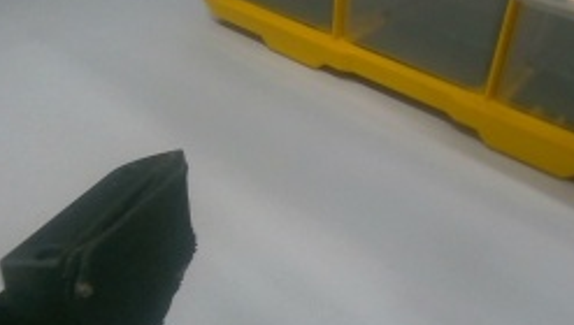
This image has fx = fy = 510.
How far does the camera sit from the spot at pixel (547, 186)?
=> About 273 mm.
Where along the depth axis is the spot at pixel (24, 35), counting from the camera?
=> About 426 mm.
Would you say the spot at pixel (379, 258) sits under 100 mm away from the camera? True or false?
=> False.
